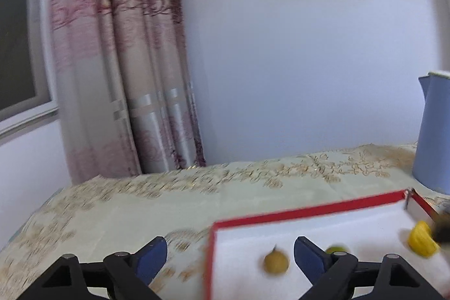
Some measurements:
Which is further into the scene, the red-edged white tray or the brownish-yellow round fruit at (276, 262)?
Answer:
The red-edged white tray is further.
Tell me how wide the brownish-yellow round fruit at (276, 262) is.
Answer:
I'd estimate 3.1 cm.
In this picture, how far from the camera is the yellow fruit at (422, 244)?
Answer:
The camera is 23.4 cm from the yellow fruit at (422, 244).
